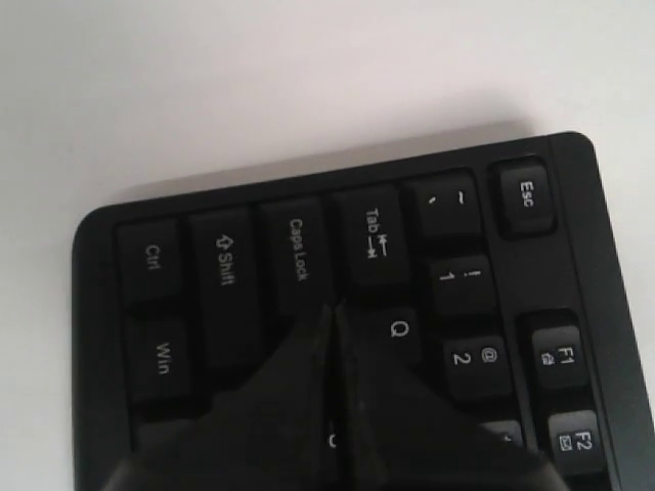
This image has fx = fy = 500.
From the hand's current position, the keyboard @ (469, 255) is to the right.
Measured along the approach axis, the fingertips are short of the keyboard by 0.5 in.
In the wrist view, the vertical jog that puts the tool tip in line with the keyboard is 0.9 in up.
